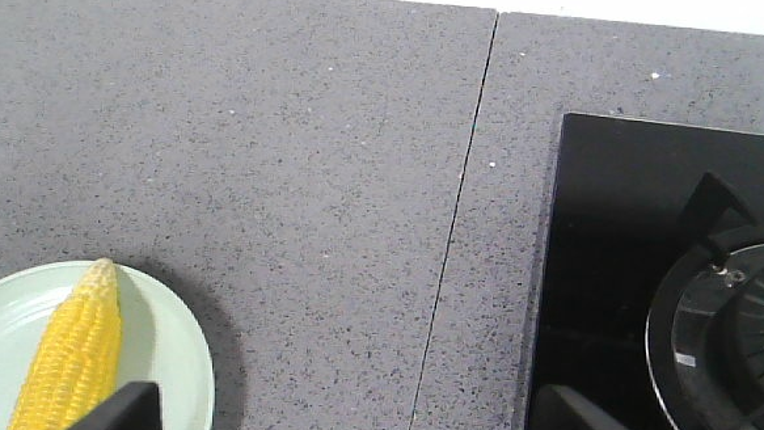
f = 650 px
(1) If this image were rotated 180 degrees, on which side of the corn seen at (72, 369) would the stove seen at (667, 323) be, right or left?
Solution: left
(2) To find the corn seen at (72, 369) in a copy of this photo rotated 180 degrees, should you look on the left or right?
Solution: right
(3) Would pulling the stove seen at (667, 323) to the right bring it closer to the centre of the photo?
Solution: no
